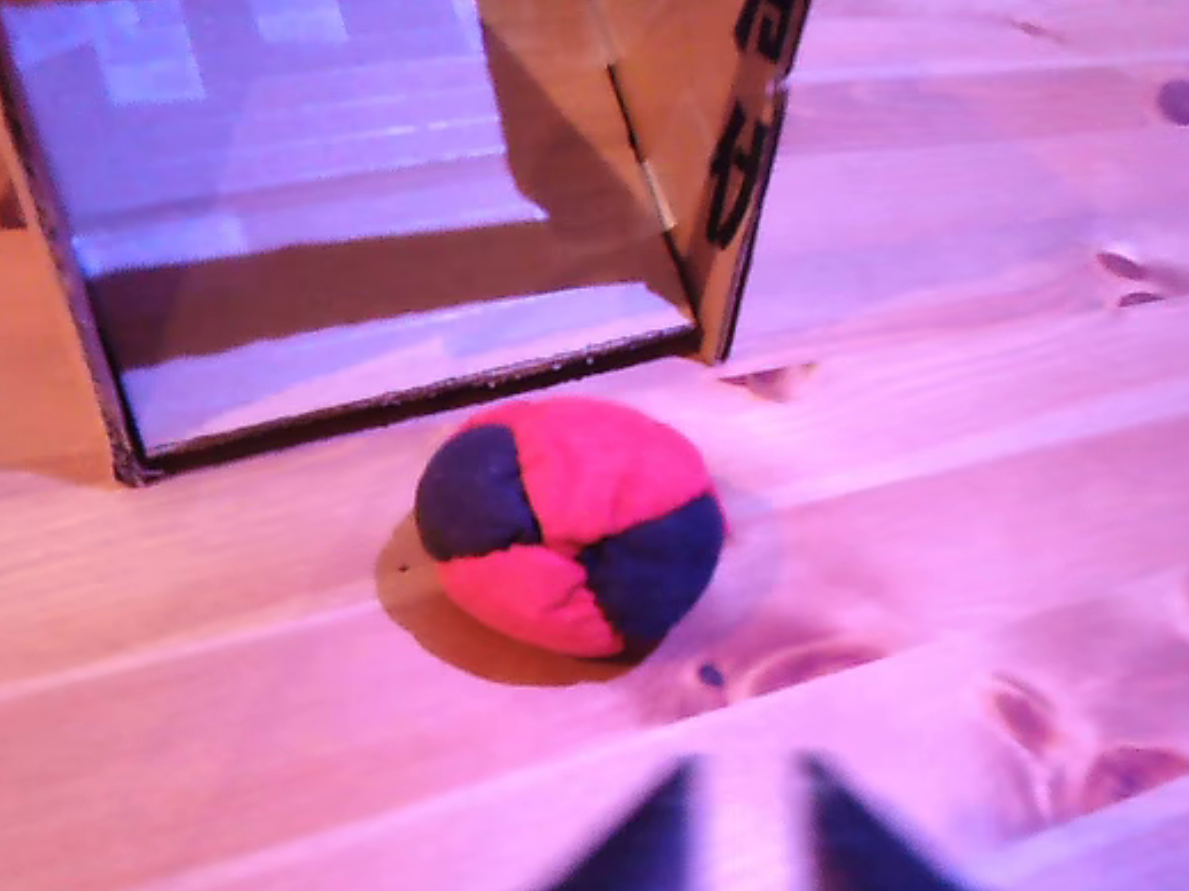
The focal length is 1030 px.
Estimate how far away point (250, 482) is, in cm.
22.9
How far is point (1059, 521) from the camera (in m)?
0.263
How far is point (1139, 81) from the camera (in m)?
0.431
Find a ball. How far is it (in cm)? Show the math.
Position in the image: (569, 518)
Opposite edges: (433, 457), (706, 586)
Size in pixels = √((706 − 433)² + (586 − 457)²) = 302 px
True size ≈ 5.9 cm
Distance = focal length × true size / size in pixels = 1030 × 5.9 / 302 = 20.1 cm
